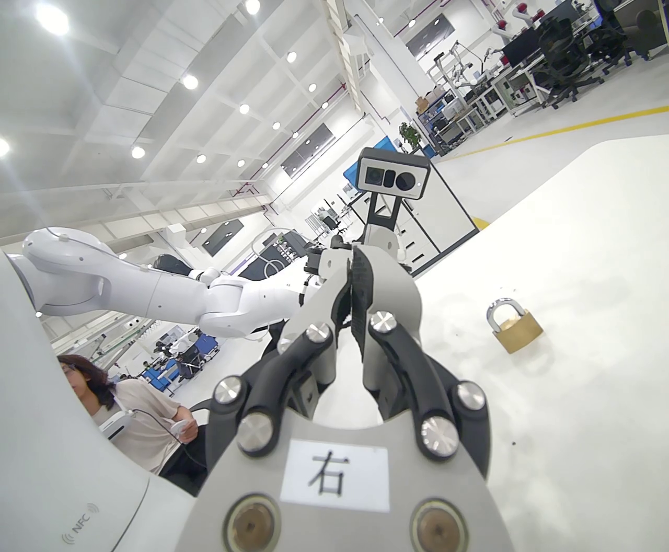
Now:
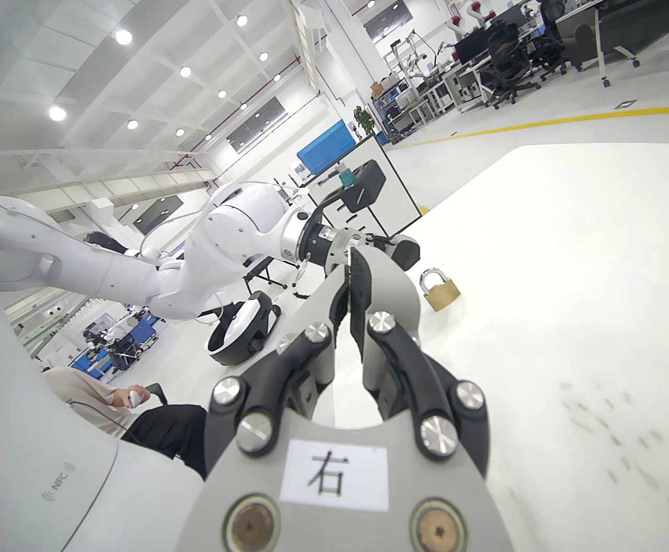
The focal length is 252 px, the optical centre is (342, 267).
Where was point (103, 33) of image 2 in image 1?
[173, 80]
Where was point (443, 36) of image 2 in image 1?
[489, 43]
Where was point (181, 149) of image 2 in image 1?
[242, 178]
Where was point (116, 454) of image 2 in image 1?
[146, 491]
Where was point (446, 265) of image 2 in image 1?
[517, 290]
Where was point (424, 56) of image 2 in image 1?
[470, 65]
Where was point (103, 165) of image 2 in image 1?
[175, 197]
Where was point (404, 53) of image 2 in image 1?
[448, 65]
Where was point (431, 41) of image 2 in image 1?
[477, 49]
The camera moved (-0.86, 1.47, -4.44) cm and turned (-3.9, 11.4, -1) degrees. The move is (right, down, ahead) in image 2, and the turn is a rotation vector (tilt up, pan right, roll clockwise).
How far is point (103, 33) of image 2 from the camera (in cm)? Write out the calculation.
Same point in image 1: (173, 80)
Lens distortion: too large to triangulate
Depth ≈ 232.8 cm
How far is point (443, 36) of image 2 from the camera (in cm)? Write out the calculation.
Same point in image 1: (489, 43)
Lens distortion: too large to triangulate
Depth ≈ 525.7 cm
